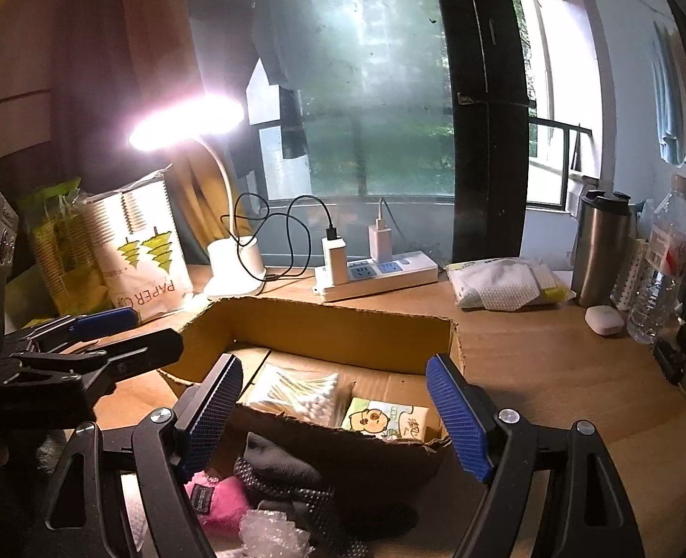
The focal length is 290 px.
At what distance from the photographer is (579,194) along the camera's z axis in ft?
4.75

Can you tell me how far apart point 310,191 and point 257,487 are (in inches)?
21.03

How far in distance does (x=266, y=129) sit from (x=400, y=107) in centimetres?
26.8

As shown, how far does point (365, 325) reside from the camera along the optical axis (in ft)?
0.91

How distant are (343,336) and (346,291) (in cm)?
13.8

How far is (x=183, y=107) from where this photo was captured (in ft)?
1.21

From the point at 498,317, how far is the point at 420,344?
156 millimetres

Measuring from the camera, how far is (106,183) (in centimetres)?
40.0

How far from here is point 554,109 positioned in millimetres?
1623

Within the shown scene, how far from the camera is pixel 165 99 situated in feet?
1.17

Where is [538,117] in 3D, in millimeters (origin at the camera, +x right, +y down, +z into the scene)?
(1467, -1193, 1561)

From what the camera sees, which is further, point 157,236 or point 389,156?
point 389,156

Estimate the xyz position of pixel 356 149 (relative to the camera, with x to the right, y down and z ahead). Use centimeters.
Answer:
(2.6, -24.9, 52.4)

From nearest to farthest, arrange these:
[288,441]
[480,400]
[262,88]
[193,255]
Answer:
[480,400], [288,441], [262,88], [193,255]

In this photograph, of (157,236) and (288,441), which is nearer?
(288,441)

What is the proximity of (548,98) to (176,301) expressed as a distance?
9.044 ft

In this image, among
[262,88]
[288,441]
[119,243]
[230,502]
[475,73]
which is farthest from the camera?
[262,88]

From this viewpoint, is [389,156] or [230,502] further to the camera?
[389,156]

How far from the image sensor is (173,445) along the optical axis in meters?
0.06

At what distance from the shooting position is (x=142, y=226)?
13.60 inches

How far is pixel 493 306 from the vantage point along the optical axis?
0.36 meters

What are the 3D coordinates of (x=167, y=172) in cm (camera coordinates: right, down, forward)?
(-31.2, -19.0, 42.9)

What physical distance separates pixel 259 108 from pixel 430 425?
23.47 inches
